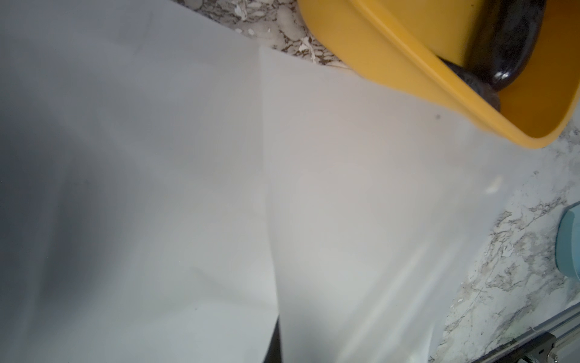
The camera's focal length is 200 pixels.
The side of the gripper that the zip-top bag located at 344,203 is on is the right.
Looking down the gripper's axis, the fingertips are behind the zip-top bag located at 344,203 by 9.8 cm.
